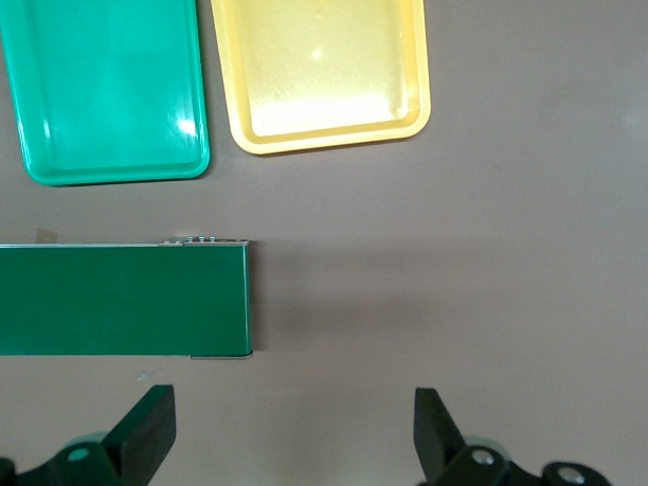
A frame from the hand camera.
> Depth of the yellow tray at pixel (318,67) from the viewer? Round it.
From the viewpoint of this photo, the yellow tray at pixel (318,67) is 55 centimeters away.
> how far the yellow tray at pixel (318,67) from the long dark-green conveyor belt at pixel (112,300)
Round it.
Measured in 3D, the distance from the yellow tray at pixel (318,67) to the long dark-green conveyor belt at pixel (112,300) is 41 centimeters.
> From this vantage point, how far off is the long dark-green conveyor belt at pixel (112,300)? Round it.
The estimated depth of the long dark-green conveyor belt at pixel (112,300) from the camera is 54 centimeters.
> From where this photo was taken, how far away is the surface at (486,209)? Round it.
From the viewpoint of this photo, the surface at (486,209) is 58 centimeters away.
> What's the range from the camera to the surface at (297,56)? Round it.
The depth of the surface at (297,56) is 55 centimeters.
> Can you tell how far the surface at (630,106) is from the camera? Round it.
The camera sees the surface at (630,106) at a depth of 56 centimeters.
